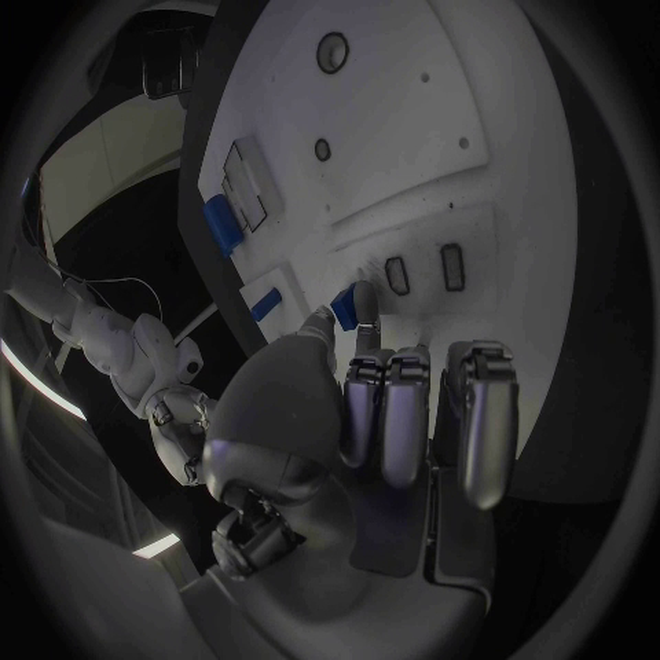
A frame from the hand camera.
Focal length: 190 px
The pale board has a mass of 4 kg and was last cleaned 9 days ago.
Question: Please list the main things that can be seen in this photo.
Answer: The photo shows a robotic hand, a robotic arm, blue blocks, a pale board with dark-outlined openings, and bright strips of light.

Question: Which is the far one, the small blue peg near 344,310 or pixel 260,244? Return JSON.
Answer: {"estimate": "pixel 260,244"}

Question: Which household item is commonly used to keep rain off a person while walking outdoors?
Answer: An umbrella

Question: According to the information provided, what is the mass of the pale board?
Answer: The mass of the pale board is 4 kg.

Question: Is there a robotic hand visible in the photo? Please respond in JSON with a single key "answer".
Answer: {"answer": "yes"}

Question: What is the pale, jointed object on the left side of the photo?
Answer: It appears to be a robotic arm.

